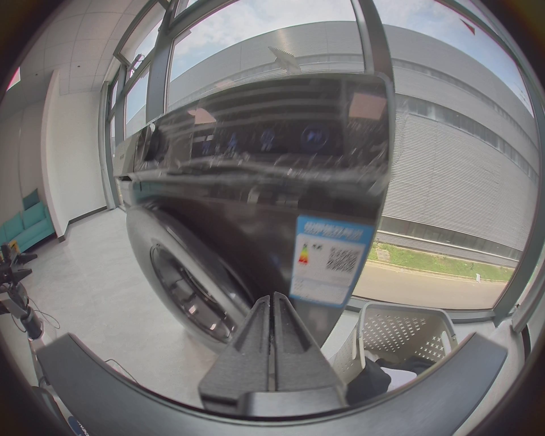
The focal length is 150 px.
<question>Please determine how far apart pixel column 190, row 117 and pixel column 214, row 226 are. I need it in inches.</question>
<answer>Close to 5.3 in.</answer>
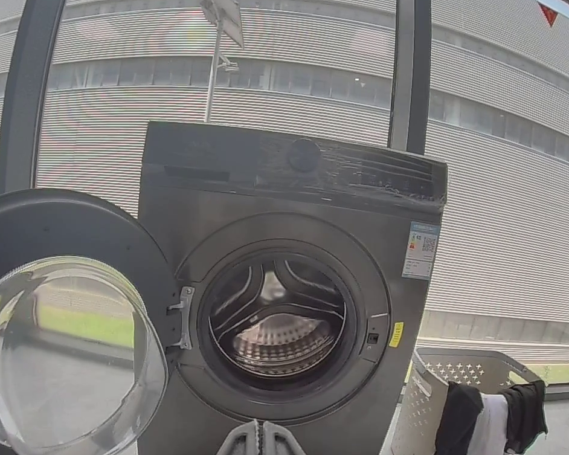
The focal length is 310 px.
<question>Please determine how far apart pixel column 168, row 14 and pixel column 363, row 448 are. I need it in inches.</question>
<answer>Close to 62.1 in.</answer>
